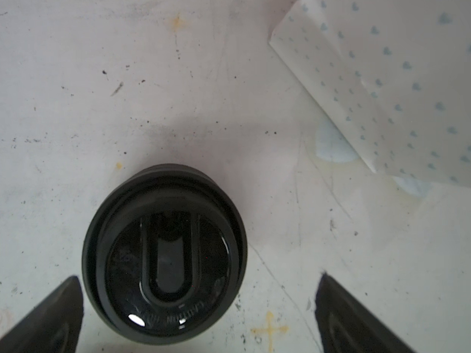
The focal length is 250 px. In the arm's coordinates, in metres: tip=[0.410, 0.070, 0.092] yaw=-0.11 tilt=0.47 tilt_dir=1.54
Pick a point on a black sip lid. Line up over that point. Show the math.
Black sip lid: at (164, 250)
Spot straight below the gripper: (198, 255)
Gap right in the picture: about -0.016 m
Gap up in the picture: about 0.003 m
Picture right, in the arm's axes = (cos(yaw), sin(yaw)) = (cos(-0.11), sin(-0.11)) = (0.994, -0.110)
Picture up, in the arm's axes = (-sin(yaw), cos(yaw)) = (0.110, 0.994)
Move = gap right * picture right + gap up * picture up = -0.016 * (0.994, -0.110) + 0.003 * (0.110, 0.994) = (-0.016, 0.005) m
Target = tip + move = (0.410, 0.070) + (-0.016, 0.005) = (0.394, 0.075) m
Distance to move = sqrt((-0.016)^2 + 0.005^2) = 0.017 m
Lined up already (within 0.02 m)? 0.017 < 0.02, so yes
